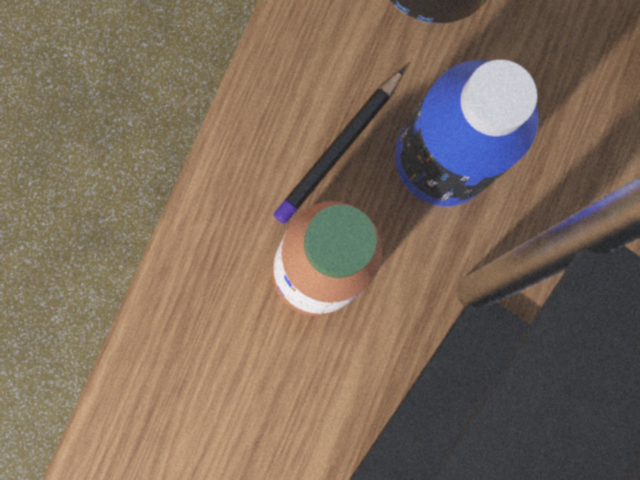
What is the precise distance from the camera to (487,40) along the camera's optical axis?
0.681 m

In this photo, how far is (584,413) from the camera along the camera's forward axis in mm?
449

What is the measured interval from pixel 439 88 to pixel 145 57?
3.168 feet

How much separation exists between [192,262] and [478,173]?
15.5 cm

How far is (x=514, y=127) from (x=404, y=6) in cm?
14.4

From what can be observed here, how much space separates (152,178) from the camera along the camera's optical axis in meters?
1.478

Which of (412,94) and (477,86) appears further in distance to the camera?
(412,94)

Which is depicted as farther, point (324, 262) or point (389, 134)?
point (389, 134)

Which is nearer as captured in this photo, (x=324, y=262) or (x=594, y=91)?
(x=324, y=262)

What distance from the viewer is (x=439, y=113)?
22.57 inches

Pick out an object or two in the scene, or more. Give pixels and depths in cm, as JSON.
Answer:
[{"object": "pencil", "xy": [336, 150], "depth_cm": 65.6}]

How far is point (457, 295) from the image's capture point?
65.8 centimetres

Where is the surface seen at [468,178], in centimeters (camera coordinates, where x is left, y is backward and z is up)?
(-6.8, -59.4, 2.8)

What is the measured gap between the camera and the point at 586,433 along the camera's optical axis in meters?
0.448

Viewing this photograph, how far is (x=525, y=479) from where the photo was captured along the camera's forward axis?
1.453 feet

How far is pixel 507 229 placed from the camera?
26.24 inches

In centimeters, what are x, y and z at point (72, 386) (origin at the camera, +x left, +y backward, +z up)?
(27.4, -143.4, -16.2)

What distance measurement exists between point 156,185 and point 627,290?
106.5 centimetres
